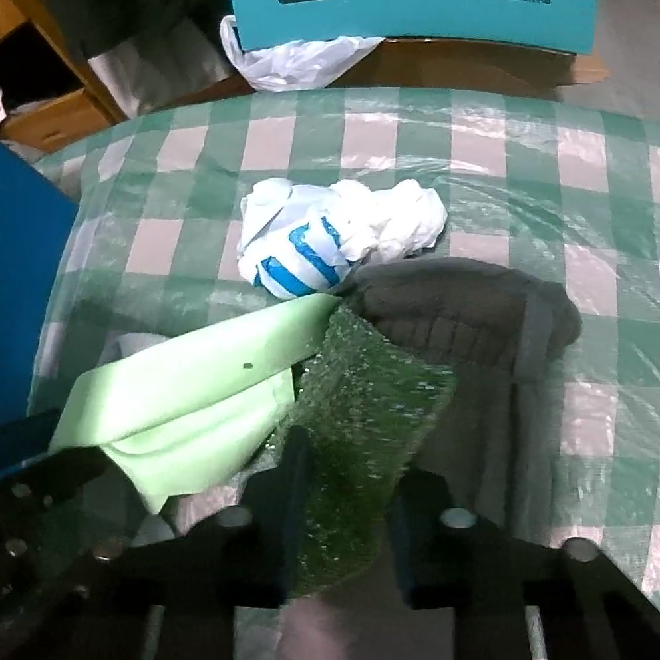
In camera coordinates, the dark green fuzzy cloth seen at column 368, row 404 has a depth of 11.3 cm.
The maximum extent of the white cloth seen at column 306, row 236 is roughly 8.6 cm.
